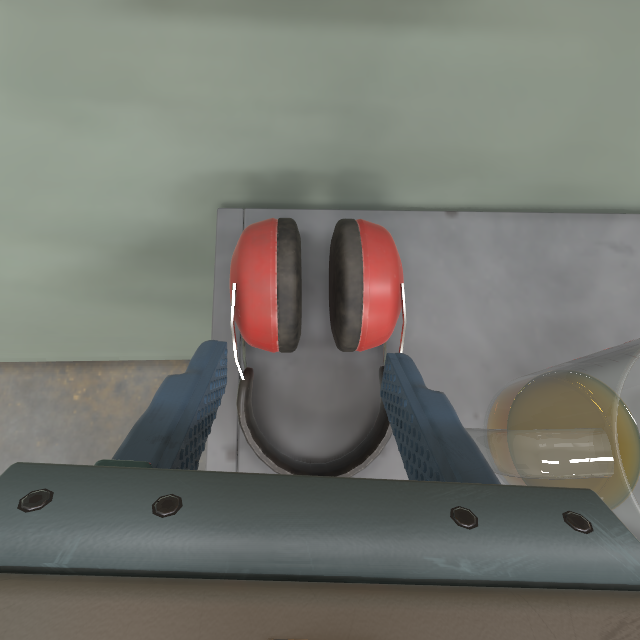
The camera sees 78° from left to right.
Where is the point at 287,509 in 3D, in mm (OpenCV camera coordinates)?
(-5, 32, 66)

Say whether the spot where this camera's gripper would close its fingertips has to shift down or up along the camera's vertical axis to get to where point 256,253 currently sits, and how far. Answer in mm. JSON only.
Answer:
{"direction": "up", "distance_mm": 63}

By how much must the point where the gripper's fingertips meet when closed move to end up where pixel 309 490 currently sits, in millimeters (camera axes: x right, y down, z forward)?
(4, 11, -92)

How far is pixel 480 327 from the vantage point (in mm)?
338

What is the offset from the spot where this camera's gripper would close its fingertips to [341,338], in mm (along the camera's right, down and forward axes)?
(21, -7, 110)

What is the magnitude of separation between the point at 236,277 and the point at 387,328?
0.108 m

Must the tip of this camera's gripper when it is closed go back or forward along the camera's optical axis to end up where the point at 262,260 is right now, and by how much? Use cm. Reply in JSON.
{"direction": "forward", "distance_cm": 9.1}

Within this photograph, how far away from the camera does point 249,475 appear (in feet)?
0.238

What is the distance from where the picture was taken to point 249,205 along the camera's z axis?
0.358 m

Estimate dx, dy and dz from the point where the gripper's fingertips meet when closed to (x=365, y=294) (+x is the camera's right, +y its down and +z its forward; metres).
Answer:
(0.036, -0.037, 0.094)

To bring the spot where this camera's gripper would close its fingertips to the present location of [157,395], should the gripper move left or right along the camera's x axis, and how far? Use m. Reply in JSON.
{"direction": "left", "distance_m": 0.042}

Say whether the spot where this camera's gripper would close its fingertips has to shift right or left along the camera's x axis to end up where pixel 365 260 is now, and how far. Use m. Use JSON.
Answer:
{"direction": "right", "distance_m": 0.036}

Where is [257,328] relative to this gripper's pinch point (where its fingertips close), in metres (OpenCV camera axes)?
(-0.036, -0.014, 0.099)

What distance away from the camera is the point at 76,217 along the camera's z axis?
1.218 ft

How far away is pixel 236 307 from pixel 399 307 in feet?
0.369

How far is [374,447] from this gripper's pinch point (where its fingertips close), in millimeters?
137

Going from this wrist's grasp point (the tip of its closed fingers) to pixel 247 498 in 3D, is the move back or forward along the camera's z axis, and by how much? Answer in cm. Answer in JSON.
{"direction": "back", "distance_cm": 9.5}

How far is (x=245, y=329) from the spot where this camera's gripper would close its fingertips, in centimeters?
11.3

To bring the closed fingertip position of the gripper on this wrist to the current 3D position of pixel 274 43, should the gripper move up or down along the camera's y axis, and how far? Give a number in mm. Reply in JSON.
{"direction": "up", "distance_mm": 165}

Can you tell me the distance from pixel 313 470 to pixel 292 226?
0.171 meters
